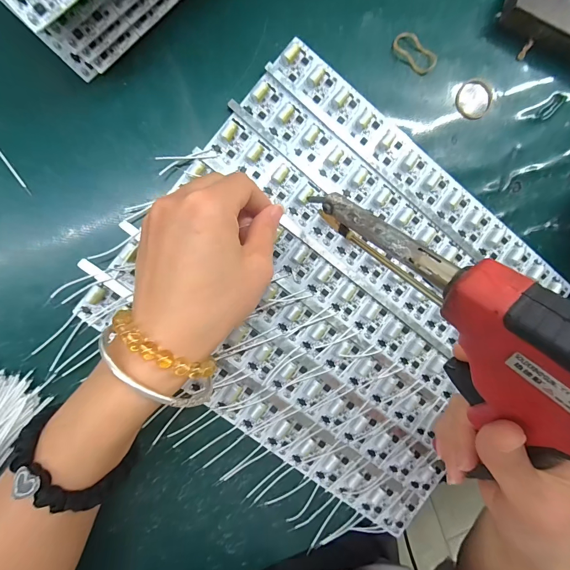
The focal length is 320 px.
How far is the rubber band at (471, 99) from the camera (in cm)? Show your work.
Opposite edges: (473, 78), (473, 120)
True size ≈ 3.2 cm
Size in pixels = 120 - 78 = 42 px
Depth = focal length · true size / size in pixels = 320 · 3.2 / 42 = 24.4 cm
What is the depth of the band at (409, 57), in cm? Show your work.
Opposite edges: (396, 35), (432, 70)
True size ≈ 3.8 cm
Size in pixels = √((432 - 396)² + (70 - 35)²) = 50 px
Depth = focal length · true size / size in pixels = 320 · 3.8 / 50 = 24.3 cm
